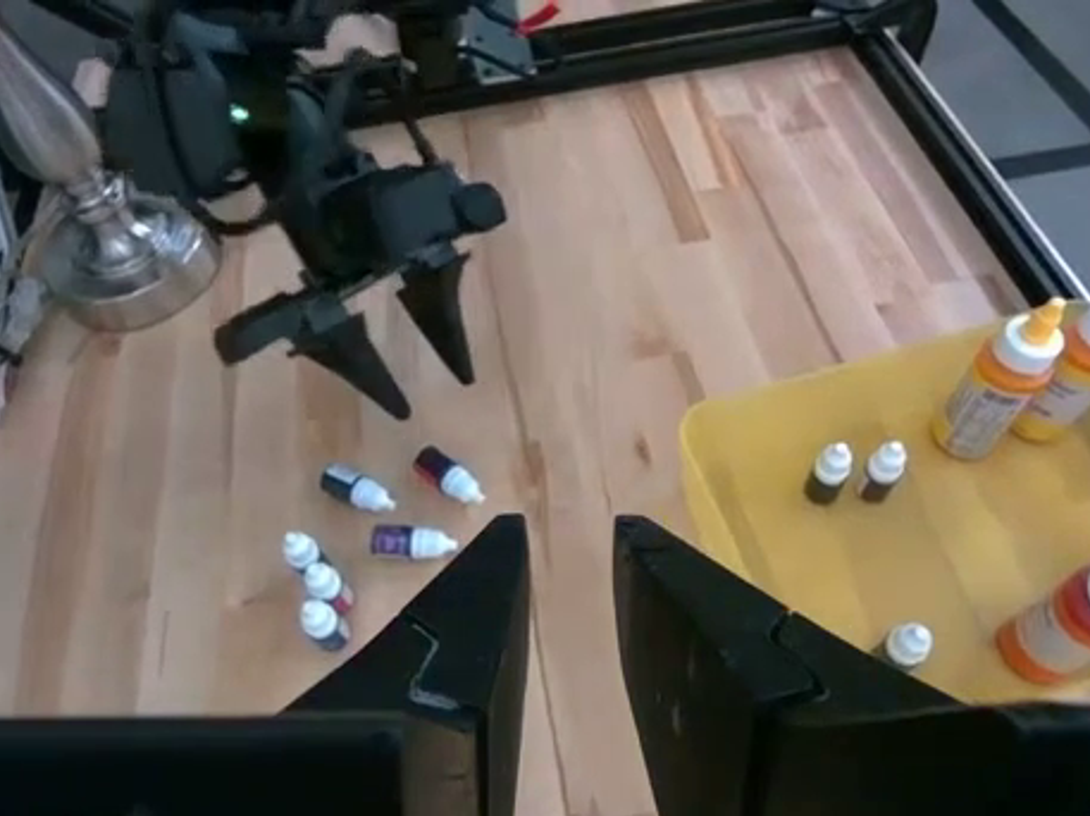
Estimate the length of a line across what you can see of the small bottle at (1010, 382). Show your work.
Physical span: about 3.4 cm
Opposite edges: (979, 355), (1031, 400)
Apparent span = sqrt((1031 - 979)^2 + (400 - 355)^2) = 69 px
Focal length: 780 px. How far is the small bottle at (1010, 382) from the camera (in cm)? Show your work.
Distance = focal length * physical span / apparent span = 780 * 3.4 / 69 = 38.4 cm
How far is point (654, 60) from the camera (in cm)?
67.4
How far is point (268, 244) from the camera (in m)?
0.612
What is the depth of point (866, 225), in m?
0.563
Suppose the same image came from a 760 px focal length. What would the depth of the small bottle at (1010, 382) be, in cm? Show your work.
Distance = focal length * physical span / apparent span = 760 * 3.4 / 69 = 37.4 cm
